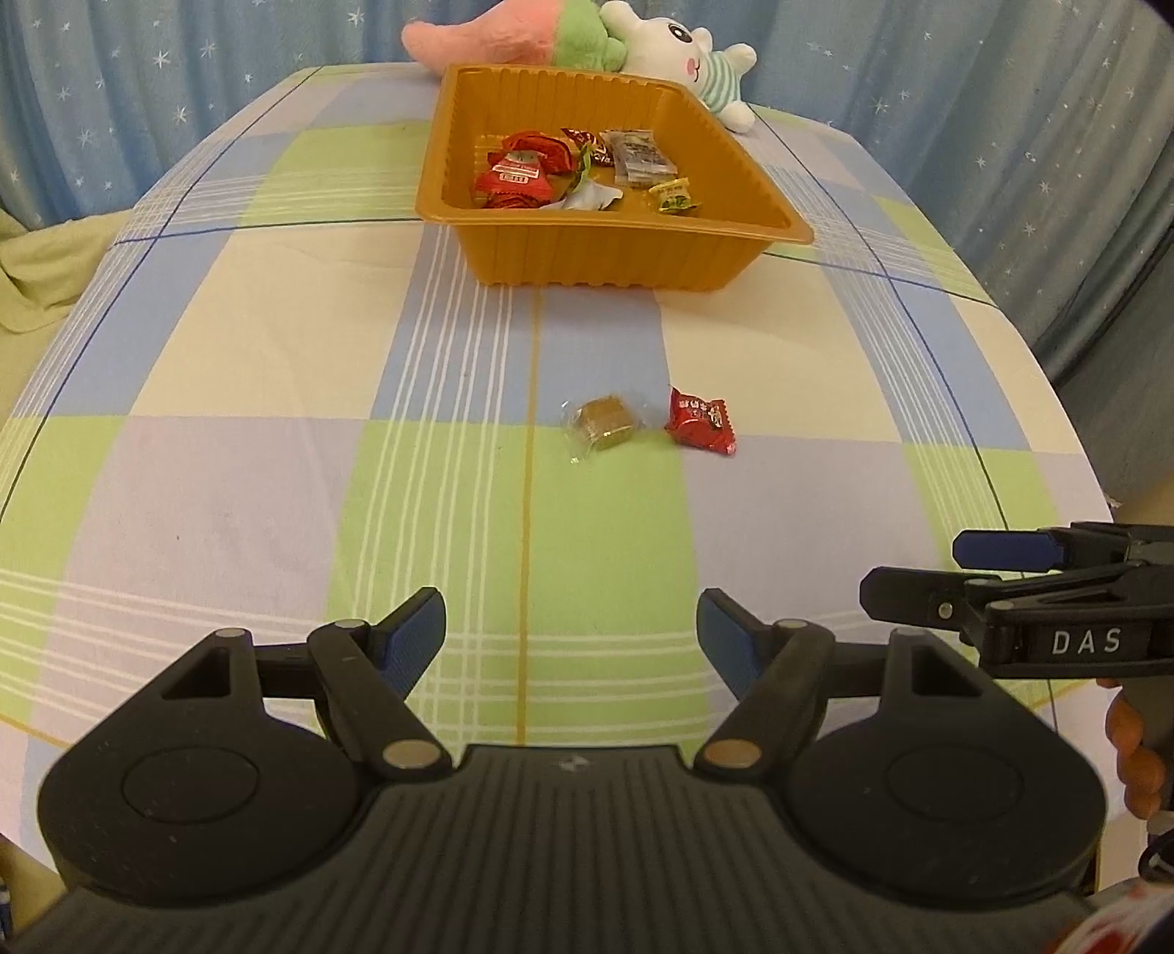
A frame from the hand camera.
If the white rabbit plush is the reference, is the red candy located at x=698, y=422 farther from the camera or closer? closer
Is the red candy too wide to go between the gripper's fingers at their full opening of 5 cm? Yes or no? No.
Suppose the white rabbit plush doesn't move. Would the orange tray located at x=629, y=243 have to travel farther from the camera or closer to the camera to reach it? farther
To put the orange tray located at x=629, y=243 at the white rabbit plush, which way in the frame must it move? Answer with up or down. up
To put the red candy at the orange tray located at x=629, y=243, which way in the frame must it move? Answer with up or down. up
